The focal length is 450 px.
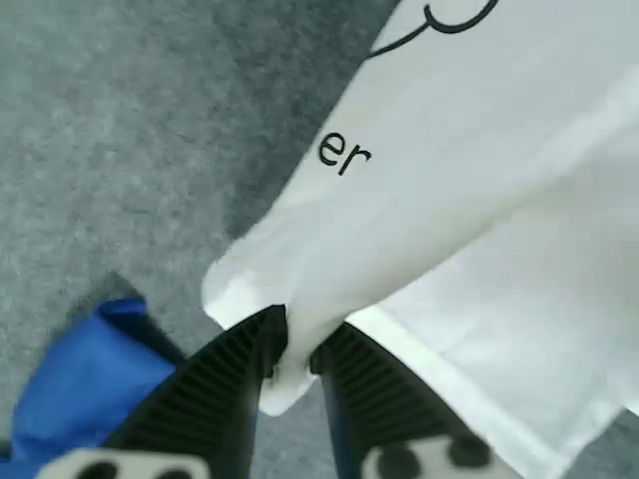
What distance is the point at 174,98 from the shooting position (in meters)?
0.172

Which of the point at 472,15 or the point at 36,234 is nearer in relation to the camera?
the point at 472,15

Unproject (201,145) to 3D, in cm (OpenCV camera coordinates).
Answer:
(-4.3, -3.5, 17.8)

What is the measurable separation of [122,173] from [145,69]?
4.2cm

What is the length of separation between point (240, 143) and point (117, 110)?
0.048m

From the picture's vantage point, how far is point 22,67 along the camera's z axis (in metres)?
0.175

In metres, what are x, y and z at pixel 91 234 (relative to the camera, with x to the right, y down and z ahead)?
(-0.094, 0.000, 0.194)

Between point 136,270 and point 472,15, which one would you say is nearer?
point 472,15

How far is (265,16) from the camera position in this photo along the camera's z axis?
0.524ft

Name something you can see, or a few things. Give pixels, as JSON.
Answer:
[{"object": "white shirt", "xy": [478, 199]}]

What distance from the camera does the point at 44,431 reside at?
0.716 ft

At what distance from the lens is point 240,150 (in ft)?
0.583

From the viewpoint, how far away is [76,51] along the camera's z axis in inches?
6.76

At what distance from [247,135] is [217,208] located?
1.30 inches

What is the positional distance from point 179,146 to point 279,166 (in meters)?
0.040

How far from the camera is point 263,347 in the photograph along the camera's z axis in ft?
0.365

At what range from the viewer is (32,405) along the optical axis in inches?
8.44
